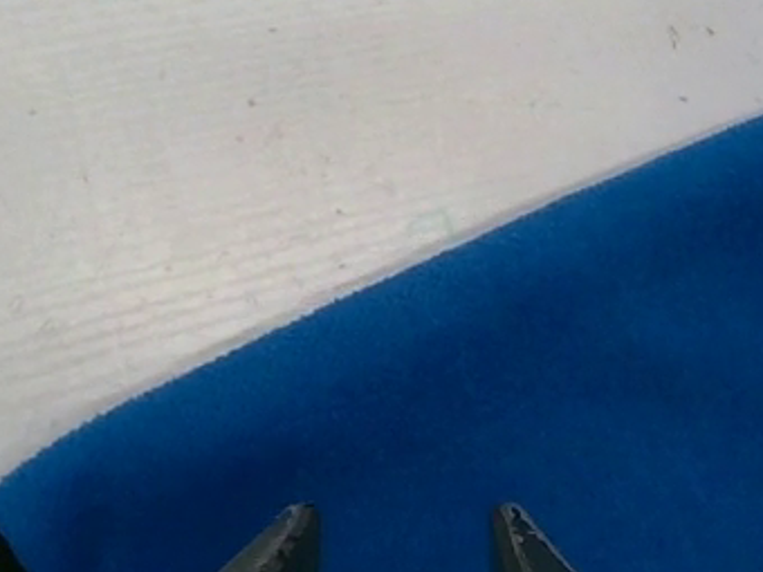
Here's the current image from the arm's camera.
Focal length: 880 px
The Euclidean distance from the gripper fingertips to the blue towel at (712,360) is 0.131 meters.
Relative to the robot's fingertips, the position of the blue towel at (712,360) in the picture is higher.
